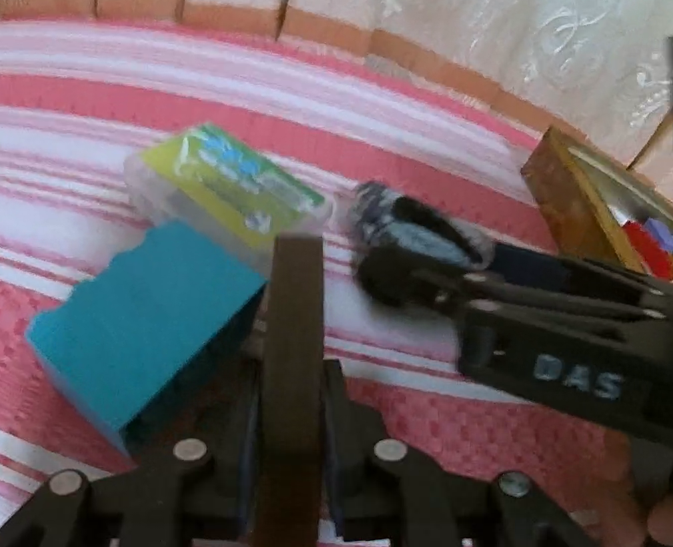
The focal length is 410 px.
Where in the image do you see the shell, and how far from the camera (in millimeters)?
(379, 208), 166 millimeters

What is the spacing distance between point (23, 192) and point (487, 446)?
0.234 meters

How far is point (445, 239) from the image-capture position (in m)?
0.163

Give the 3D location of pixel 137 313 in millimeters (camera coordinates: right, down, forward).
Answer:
(-54, 11, 100)

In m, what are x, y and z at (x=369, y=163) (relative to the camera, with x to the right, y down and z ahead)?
(0.022, -0.070, 0.252)

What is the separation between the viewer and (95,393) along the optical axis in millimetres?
83

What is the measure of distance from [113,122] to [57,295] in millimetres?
125

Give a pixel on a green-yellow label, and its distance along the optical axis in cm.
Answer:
[229,195], 14.9 cm

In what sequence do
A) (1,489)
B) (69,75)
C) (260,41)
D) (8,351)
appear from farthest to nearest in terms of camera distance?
(260,41) > (69,75) > (8,351) > (1,489)

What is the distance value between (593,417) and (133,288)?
125 mm

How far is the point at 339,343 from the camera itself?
156mm

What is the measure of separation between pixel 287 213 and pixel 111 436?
10.0 cm

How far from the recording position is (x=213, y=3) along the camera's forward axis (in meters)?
0.312

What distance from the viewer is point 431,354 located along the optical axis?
0.168 m

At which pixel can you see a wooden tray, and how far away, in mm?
(562, 201), 276 mm

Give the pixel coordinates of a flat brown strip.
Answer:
(292, 348)

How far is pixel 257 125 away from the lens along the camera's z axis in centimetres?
23.9

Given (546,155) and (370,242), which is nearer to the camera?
(370,242)

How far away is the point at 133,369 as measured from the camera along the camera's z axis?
0.091m

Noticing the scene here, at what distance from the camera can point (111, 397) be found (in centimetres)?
8.4

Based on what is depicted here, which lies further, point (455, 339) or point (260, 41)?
point (260, 41)

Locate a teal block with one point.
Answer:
(149, 328)
